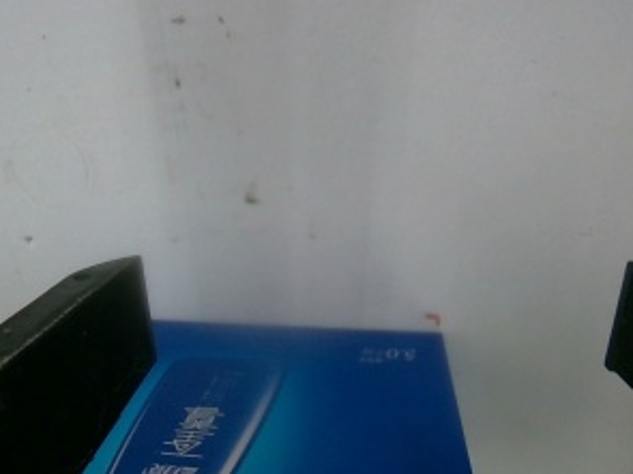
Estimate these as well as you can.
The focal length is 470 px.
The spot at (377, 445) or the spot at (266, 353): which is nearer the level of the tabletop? the spot at (266, 353)
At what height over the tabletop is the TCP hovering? 16.4 centimeters
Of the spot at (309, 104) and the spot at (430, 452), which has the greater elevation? the spot at (430, 452)
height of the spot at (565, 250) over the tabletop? 0.0 centimeters
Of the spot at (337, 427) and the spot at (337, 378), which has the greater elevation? the spot at (337, 427)
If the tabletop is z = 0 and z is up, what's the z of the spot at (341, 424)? 9.3 centimeters
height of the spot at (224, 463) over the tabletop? 12.2 centimeters
